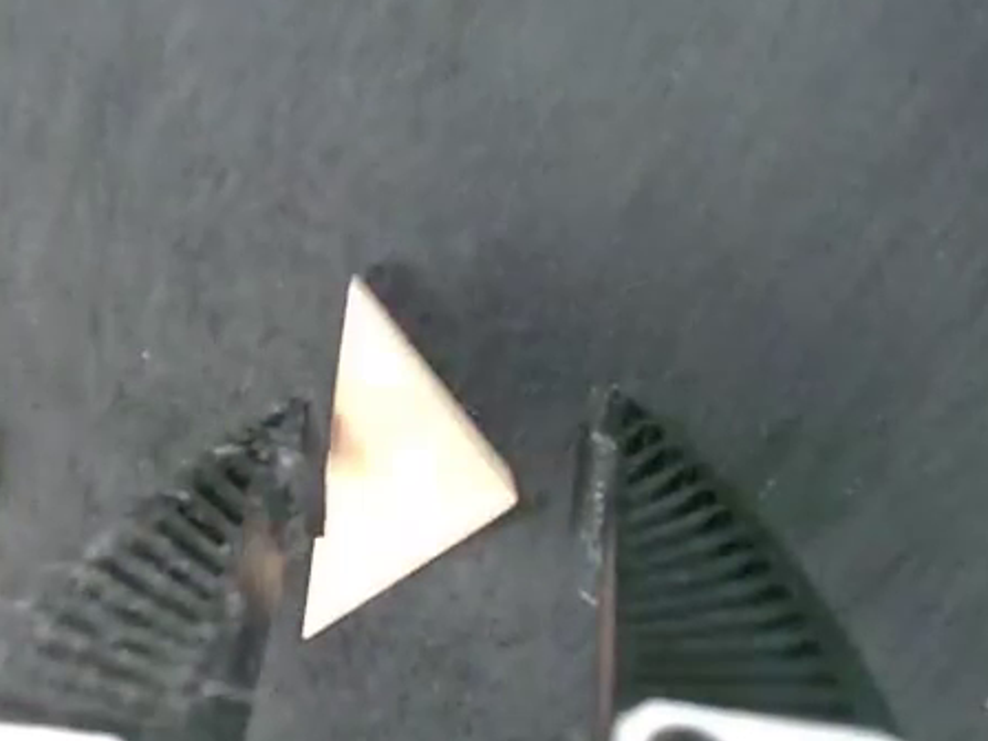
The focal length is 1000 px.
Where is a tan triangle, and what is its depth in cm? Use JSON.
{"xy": [417, 479], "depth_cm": 12.6}
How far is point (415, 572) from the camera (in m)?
0.139
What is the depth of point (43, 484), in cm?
13.4
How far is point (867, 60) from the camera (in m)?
0.118
